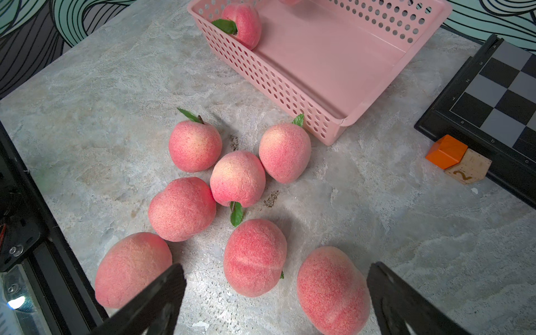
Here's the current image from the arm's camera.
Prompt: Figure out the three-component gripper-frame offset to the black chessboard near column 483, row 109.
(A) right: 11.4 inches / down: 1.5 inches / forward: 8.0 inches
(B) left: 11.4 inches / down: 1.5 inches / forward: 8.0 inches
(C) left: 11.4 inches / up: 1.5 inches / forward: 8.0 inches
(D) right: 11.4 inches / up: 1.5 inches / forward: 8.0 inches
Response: D

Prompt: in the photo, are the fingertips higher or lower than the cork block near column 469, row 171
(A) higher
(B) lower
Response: B

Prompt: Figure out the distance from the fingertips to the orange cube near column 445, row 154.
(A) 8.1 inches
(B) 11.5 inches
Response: B

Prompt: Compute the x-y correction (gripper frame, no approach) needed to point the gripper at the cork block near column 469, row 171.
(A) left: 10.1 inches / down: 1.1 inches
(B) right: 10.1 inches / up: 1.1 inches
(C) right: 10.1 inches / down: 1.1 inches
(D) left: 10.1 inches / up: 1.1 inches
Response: C

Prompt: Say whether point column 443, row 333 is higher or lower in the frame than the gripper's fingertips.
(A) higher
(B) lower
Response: B

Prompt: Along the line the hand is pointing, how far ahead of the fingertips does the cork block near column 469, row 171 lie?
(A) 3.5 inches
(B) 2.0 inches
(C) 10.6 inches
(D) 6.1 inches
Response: D

